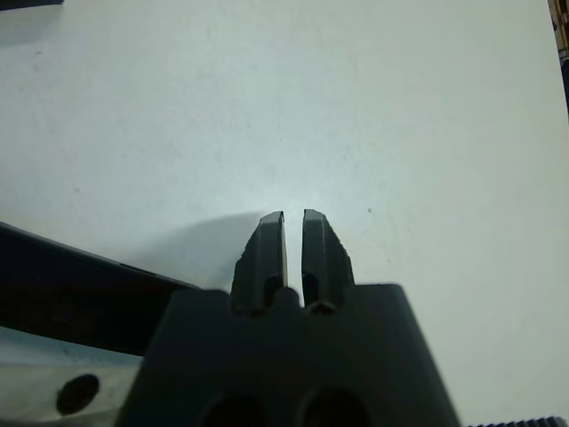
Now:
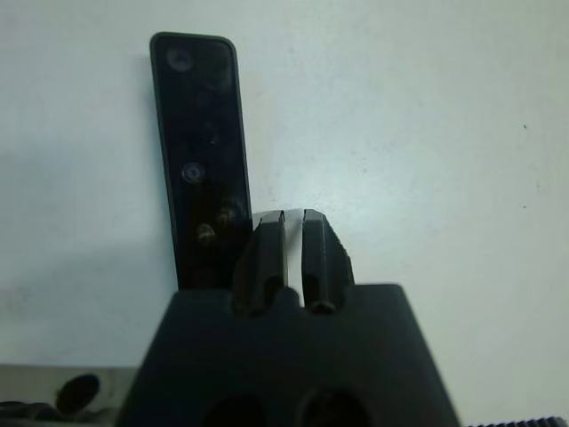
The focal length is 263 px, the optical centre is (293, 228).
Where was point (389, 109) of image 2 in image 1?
[216, 229]
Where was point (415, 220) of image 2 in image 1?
hidden
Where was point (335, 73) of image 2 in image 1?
[142, 205]
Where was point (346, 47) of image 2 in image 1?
[153, 176]
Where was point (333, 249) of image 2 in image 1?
on the gripper
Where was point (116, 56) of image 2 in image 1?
out of view
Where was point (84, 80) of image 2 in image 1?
out of view
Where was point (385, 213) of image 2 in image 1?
hidden
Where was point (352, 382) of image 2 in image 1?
on the gripper
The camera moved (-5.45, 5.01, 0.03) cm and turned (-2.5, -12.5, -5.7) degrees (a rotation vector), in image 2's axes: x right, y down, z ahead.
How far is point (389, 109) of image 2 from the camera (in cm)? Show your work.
Match in image 1: (216, 229)
Lens distortion: small
With the camera's turn undone = (216, 229) rotated by (2.5, 12.5, 5.7) degrees = (276, 213)
Shift in x = 276 - 389 = -113 px
Pixels from centre = 276 - 293 = -17 px
Depth = (focal length × move right - pixels from centre × move ahead) / shift = (263 × (-5.45) - (-17) × 0.03) / (-113) = (-1433.35 - (-0.51)) / (-113) = -1432.84 / (-113) = 12.7 cm
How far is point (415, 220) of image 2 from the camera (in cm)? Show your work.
Match in image 1: hidden, so can't triangulate
Depth ≈ 13.7 cm
